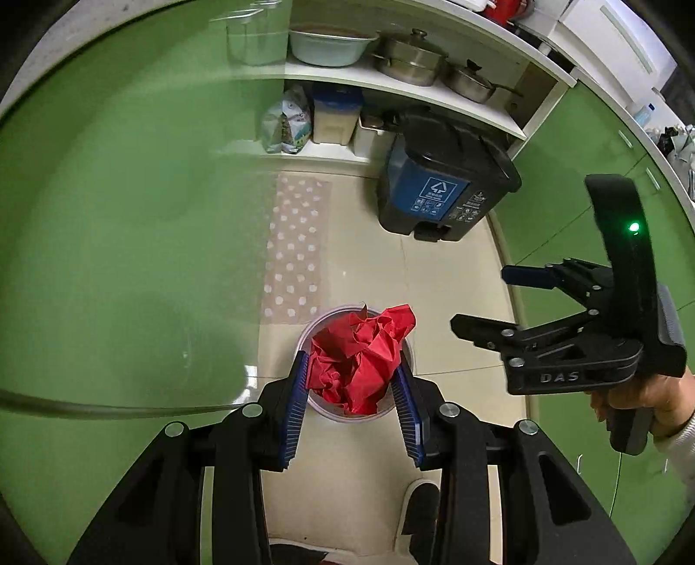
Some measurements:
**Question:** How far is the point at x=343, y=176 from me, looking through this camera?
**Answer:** Approx. 1009 millimetres.

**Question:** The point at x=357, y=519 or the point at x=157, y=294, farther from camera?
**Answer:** The point at x=357, y=519.

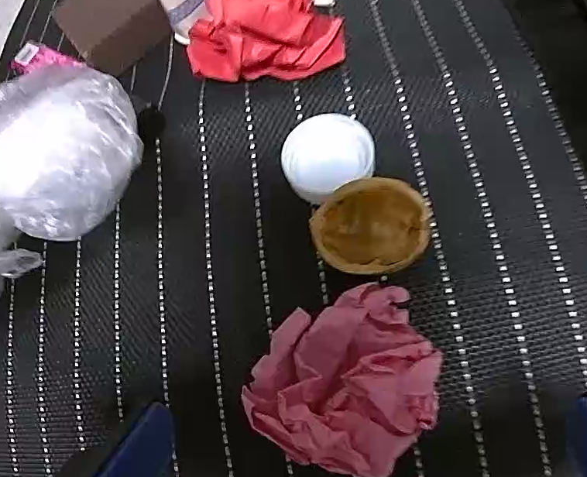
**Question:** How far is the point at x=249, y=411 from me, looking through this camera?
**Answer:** Approx. 119 millimetres.

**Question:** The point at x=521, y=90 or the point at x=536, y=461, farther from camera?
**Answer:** The point at x=521, y=90.

